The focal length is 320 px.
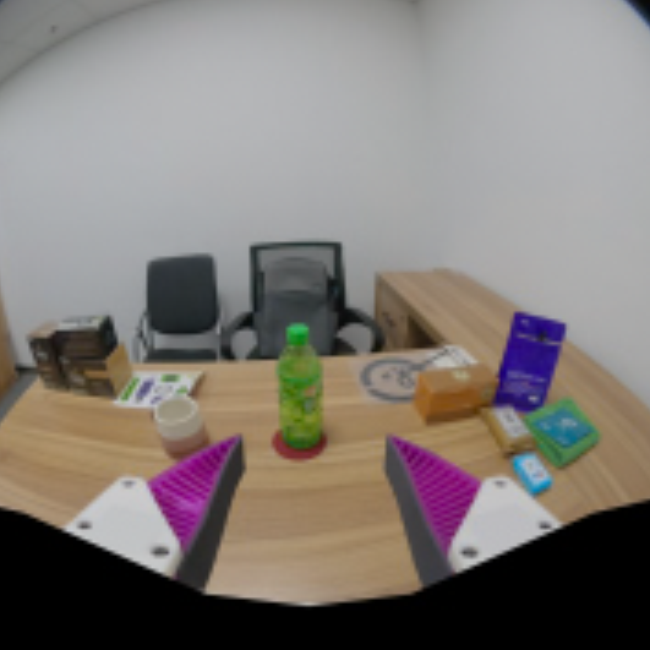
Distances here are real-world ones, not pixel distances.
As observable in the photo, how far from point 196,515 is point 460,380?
0.54m

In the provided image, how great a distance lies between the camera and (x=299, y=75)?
1297 millimetres

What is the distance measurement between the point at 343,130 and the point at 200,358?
1.39 m

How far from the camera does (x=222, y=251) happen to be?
1632 mm

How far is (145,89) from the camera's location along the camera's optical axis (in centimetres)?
116.8

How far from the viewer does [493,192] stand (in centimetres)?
114.7

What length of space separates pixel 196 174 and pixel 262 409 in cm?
138.5

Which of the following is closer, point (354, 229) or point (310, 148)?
point (310, 148)

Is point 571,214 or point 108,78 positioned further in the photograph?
point 108,78

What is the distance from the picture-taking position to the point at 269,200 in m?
1.56

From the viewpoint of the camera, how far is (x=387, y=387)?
657mm

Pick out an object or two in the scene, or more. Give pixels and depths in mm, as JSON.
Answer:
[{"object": "purple box", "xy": [534, 358], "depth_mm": 526}, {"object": "small pale cup", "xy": [181, 427], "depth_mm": 425}, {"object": "green plastic bottle", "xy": [302, 383], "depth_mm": 452}, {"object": "orange box", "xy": [453, 391], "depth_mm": 520}, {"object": "small red coaster", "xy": [299, 453], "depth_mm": 479}, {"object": "wooden table", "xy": [310, 523], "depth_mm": 363}]

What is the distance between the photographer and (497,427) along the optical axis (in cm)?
48.2

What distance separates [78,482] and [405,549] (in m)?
0.50

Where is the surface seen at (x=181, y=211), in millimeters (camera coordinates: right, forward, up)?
(-757, 1507, 602)

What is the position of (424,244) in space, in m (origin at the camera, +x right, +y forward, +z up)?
(0.585, 1.780, 0.468)

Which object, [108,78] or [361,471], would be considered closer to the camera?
[361,471]

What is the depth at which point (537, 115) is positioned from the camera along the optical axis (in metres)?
0.75
